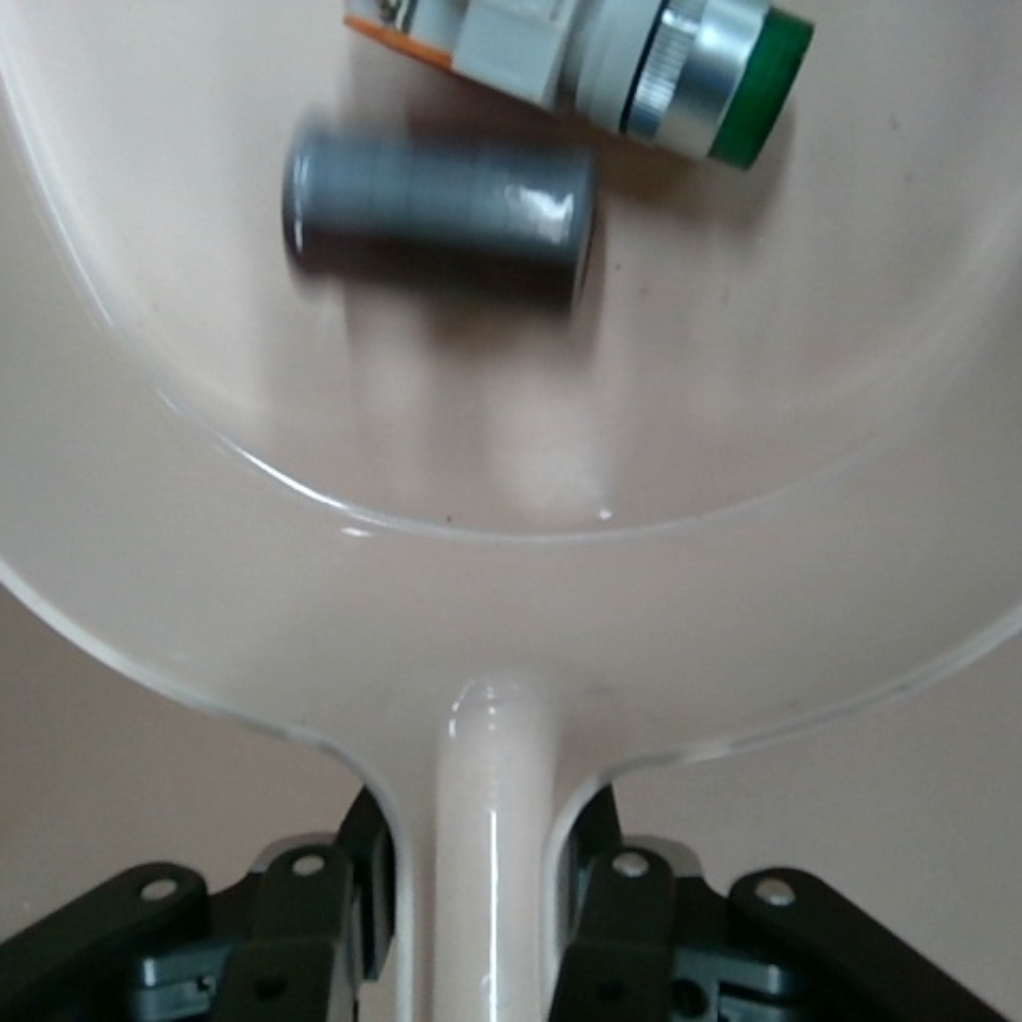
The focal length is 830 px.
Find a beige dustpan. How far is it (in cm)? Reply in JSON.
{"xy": [556, 578], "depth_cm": 17.8}
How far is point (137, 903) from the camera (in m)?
0.11
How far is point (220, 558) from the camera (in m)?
0.17
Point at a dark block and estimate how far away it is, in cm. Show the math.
Location: (439, 203)
Opposite edges: (284, 189), (589, 233)
Apparent span = √((589 − 284)² + (233 − 189)²) = 308 px
Real span ≈ 6.2 cm
Distance = focal length × real span / apparent span = 830 × 6.2 / 308 = 16.7 cm
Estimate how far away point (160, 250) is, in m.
0.18
